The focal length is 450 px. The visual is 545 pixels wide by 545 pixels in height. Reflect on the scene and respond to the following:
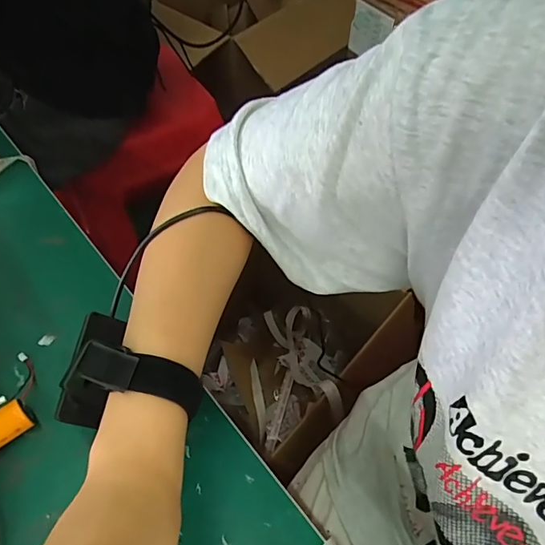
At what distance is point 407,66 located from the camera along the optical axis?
196 mm

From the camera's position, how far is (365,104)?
219mm

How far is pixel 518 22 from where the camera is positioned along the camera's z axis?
0.550ft

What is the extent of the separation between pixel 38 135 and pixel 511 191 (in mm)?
704

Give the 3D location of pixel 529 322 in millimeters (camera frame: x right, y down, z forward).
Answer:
(106, 21, 186)

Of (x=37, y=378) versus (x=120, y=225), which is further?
(x=120, y=225)

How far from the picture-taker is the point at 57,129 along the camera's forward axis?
0.70m

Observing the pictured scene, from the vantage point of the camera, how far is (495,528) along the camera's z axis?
9.12 inches

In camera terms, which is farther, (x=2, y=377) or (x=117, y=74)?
(x=117, y=74)

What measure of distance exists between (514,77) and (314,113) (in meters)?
0.10

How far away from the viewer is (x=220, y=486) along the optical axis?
274 millimetres

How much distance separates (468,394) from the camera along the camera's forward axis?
8.52 inches

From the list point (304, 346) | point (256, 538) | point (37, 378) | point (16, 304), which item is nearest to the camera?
point (256, 538)

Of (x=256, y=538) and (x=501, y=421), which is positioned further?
(x=256, y=538)

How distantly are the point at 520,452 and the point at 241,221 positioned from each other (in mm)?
200

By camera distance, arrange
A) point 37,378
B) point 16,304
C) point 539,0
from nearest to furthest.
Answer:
1. point 539,0
2. point 37,378
3. point 16,304

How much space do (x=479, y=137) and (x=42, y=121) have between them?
2.196 ft

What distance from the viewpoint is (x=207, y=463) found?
0.28m

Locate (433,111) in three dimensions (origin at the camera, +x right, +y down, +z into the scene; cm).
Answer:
(6.5, -6.4, 19.3)

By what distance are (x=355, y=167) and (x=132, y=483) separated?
18.4cm

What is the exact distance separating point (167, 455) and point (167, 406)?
0.082ft

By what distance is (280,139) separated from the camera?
259 millimetres

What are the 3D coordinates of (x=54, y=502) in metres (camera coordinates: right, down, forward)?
(-0.139, 0.147, 0.268)
